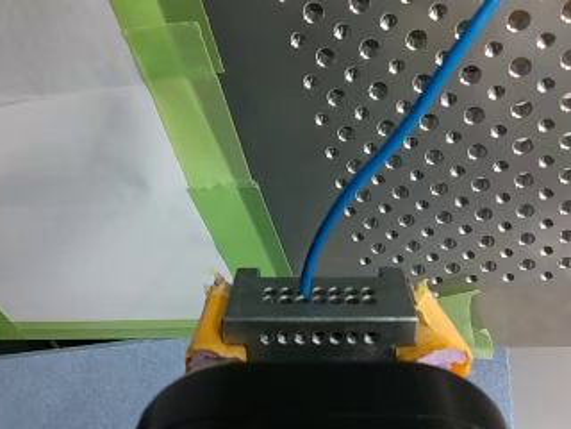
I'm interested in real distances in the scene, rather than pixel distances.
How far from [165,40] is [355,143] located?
0.341 feet

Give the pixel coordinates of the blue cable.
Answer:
(389,149)

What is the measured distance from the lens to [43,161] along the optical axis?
33.9 centimetres

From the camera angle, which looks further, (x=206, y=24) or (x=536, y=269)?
(x=536, y=269)

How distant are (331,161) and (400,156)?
0.036m

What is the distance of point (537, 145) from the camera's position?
0.250m

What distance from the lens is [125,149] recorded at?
1.026 ft

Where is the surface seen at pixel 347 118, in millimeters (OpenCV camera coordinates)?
(30, -47, 264)

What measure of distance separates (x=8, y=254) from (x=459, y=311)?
33.4 cm

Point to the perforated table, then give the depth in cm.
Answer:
[554, 179], 26.0 cm

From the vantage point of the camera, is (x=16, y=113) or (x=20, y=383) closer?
(x=16, y=113)

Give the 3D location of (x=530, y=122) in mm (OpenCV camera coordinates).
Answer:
(112, -42, 243)

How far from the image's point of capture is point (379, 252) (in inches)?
12.65

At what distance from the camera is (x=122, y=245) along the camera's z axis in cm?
37.5

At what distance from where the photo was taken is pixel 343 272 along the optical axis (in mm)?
340

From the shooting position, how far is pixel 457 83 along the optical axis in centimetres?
23.9

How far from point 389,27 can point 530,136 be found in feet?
0.276

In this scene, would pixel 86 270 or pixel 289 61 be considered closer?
pixel 289 61

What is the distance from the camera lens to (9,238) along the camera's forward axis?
405 millimetres
